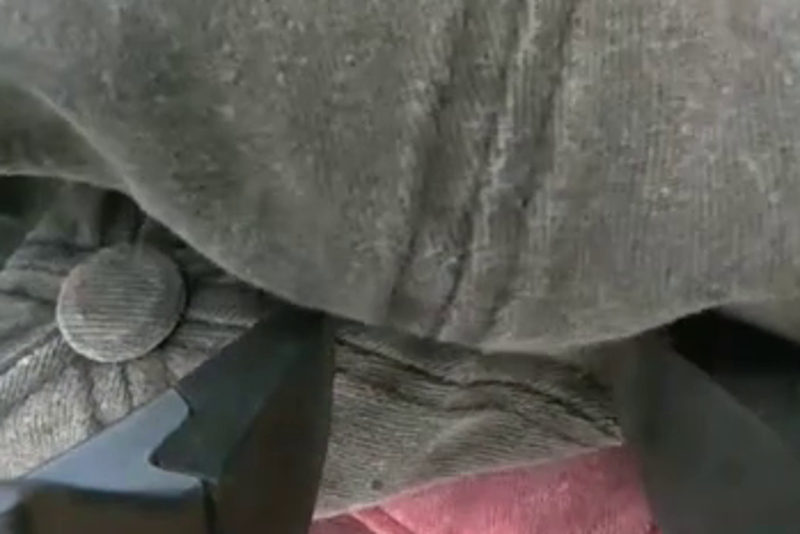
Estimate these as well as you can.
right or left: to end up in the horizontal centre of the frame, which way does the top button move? right
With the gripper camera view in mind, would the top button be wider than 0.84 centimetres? Yep.
